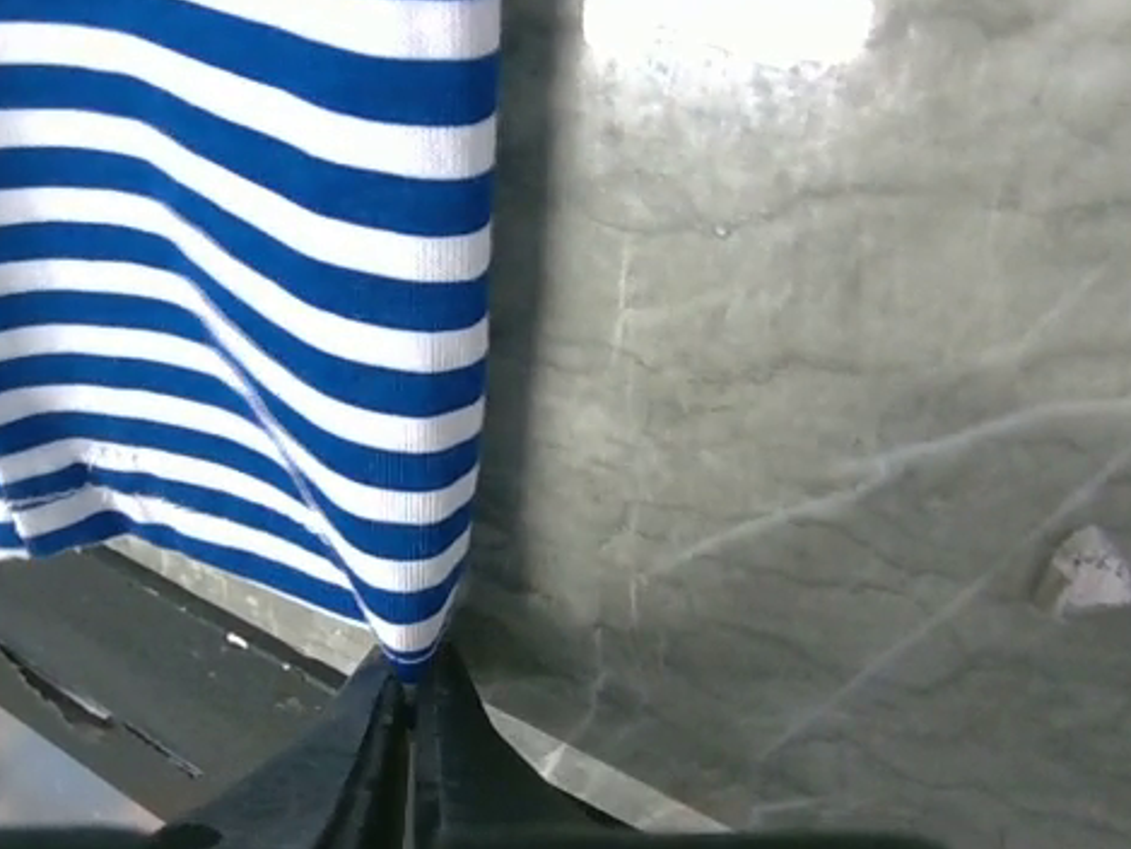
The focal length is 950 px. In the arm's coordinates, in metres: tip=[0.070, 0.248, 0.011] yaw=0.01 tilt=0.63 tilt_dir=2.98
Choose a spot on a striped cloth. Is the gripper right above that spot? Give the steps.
Striped cloth: at (150, 225)
Going straight down, the gripper lands at: (426, 653)
Error right in the image ≈ -0.033 m
Error up in the image ≈ 0.066 m
Image right, in the arm's axes = (cos(yaw), sin(yaw)) = (cos(0.01), sin(0.01)) = (1.000, 0.010)
Image up, in the arm's axes = (-sin(yaw), cos(yaw)) = (-0.010, 1.000)
Move = error right · image right + error up · image up = -0.033 · (1.000, 0.010) + 0.066 · (-0.010, 1.000) = (-0.034, 0.066) m
Target = tip + move = (0.070, 0.248) + (-0.034, 0.066) = (0.036, 0.314) m
Distance to move = √((-0.034)² + 0.066²) = 0.074 m
Lined up (within 0.02 m)? 0.074 ≥ 0.02, so no
